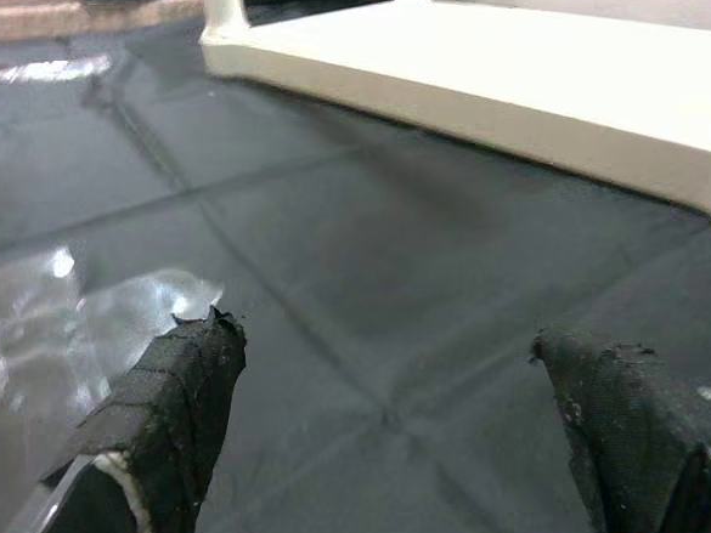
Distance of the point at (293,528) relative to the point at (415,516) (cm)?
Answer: 3.3 cm
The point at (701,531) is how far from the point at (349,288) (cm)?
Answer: 16.5 cm
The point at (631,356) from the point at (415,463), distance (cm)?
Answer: 8.5 cm
